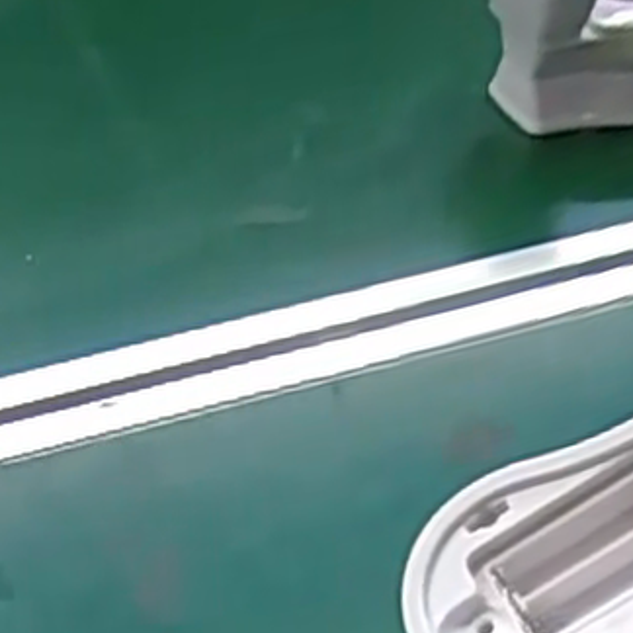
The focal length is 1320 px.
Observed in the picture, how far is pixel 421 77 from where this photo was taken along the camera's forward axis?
2.023ft

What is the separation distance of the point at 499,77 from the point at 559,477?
11.67 inches

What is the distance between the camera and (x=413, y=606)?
331 mm

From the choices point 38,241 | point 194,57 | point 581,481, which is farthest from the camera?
point 38,241

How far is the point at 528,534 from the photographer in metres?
0.336

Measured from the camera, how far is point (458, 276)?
508mm

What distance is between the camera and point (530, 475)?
0.340 m

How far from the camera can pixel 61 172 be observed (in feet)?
2.566

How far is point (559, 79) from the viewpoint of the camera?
0.575 meters

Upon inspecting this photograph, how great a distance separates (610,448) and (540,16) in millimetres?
269

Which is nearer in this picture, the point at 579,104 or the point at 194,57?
the point at 579,104

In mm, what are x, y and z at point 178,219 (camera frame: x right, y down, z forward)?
(-83, -58, 791)

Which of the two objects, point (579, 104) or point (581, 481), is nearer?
point (581, 481)

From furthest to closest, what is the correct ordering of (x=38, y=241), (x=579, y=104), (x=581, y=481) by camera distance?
1. (x=38, y=241)
2. (x=579, y=104)
3. (x=581, y=481)

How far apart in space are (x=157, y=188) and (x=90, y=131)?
0.054 meters

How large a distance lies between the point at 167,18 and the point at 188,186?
102 millimetres

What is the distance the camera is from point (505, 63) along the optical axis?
1.933 feet

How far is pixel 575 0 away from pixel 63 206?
370 millimetres

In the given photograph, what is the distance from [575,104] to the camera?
1.926ft

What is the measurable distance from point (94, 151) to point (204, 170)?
0.069m

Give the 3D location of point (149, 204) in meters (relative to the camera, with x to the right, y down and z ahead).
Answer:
(-0.101, -0.068, 0.792)

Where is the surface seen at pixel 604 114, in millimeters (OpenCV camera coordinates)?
(124, -88, 590)

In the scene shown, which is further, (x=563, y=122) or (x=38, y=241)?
(x=38, y=241)
